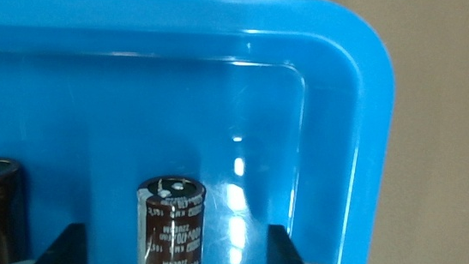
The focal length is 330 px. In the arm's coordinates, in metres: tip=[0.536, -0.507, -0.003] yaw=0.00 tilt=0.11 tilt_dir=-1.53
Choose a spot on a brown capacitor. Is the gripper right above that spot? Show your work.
Brown capacitor: pixel (171, 236)
Where the gripper would land: (176, 245)
Gap right in the picture ≈ 0.000 m
Gap up in the picture ≈ 0.020 m
Picture right, in the arm's axes = (cos(yaw), sin(yaw)) = (cos(0.00), sin(0.00)) = (1.000, 0.000)
Picture up, in the arm's axes = (-sin(yaw), cos(yaw)) = (0.000, 1.000)
Move = gap right × picture right + gap up × picture up = 0.000 × (1.000, 0.000) + 0.020 × (0.000, 1.000) = (0.000, 0.020) m
New position = tip + move = (0.536, -0.507) + (0.000, 0.020) = (0.536, -0.487) m
Distance to move = √(0.000² + 0.020²) = 0.02000 m
Lined up (within 0.02 m)? 0.02000 ≥ 0.02, so no
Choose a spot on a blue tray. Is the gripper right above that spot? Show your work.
Blue tray: pixel (178, 4)
Where the gripper would land: (176, 245)
Gap right in the picture ≈ 0.006 m
Gap up in the picture ≈ 0.109 m
Picture right, in the arm's axes = (cos(yaw), sin(yaw)) = (cos(0.00), sin(0.00)) = (1.000, 0.000)
Picture up, in the arm's axes = (-sin(yaw), cos(yaw)) = (0.000, 1.000)
Move = gap right × picture right + gap up × picture up = 0.006 × (1.000, 0.000) + 0.109 × (0.000, 1.000) = (0.006, 0.109) m
New position = tip + move = (0.536, -0.507) + (0.006, 0.109) = (0.542, -0.398) m
Distance to move = √(0.006² + 0.109²) = 0.109 m
Lined up (within 0.02 m)? 0.109 ≥ 0.02, so no
